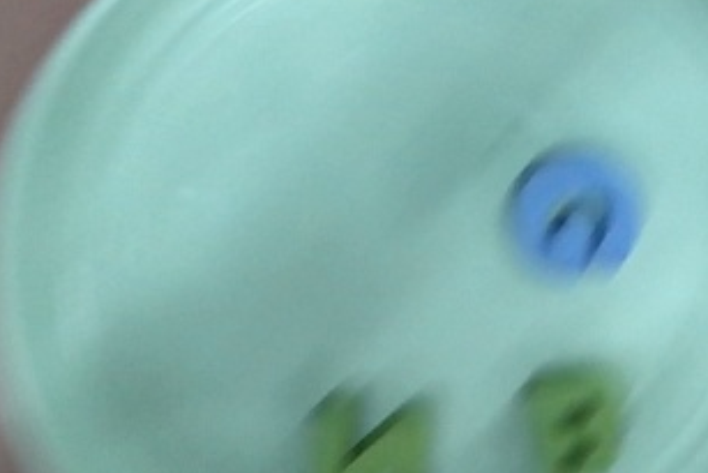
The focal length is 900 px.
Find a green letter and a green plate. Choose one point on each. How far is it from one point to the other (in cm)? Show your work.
Green letter: pixel (349, 464), depth ~ 23.0 cm
Green plate: pixel (268, 153), depth ~ 21.1 cm
Difference across the image ~ 8.2 cm
Depth difference = 23.0 - 21.1 = 1.9 cm
Distance = sqrt(difference across the image**2 + depth difference**2) = sqrt(8.2**2 + 1.9**2) = 8.4 cm
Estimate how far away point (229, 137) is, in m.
0.208
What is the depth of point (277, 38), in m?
0.202
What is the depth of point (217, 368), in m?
0.223
